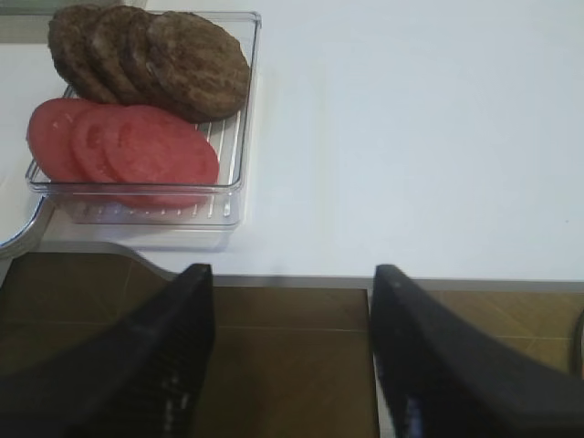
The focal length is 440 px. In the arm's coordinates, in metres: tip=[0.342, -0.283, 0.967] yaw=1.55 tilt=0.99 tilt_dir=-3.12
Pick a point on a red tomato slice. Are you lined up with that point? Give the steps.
Red tomato slice: pixel (53, 118)
Going straight down, the gripper lands at: (308, 409)
Error right in the picture ≈ -0.159 m
Error up in the picture ≈ 0.161 m
Picture right, in the arm's axes = (cos(yaw), sin(yaw)) = (cos(1.55), sin(1.55)) = (0.021, 1.000)
Picture up, in the arm's axes = (-sin(yaw), cos(yaw)) = (-1.000, 0.021)
Move = error right × picture right + error up × picture up = -0.159 × (0.021, 1.000) + 0.161 × (-1.000, 0.021) = (-0.164, -0.156) m
Goal = tip + move = (0.342, -0.283) + (-0.164, -0.156) = (0.178, -0.439) m
Length of the move = √((-0.164)² + (-0.156)²) = 0.226 m
Lined up (within 0.02 m)? 0.226 ≥ 0.02, so no
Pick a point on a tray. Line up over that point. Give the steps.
Tray: pixel (86, 201)
Going straight down, the gripper lands at: (308, 409)
Error right in the picture ≈ -0.143 m
Error up in the picture ≈ 0.121 m
Picture right, in the arm's axes = (cos(yaw), sin(yaw)) = (cos(1.55), sin(1.55)) = (0.021, 1.000)
Picture up, in the arm's axes = (-sin(yaw), cos(yaw)) = (-1.000, 0.021)
Move = error right × picture right + error up × picture up = -0.143 × (0.021, 1.000) + 0.121 × (-1.000, 0.021) = (-0.124, -0.140) m
Goal = tip + move = (0.342, -0.283) + (-0.124, -0.140) = (0.218, -0.423) m
Length of the move = √((-0.124)² + (-0.140)²) = 0.187 m
Lined up to begin with (within 0.02 m)? 0.187 ≥ 0.02, so no
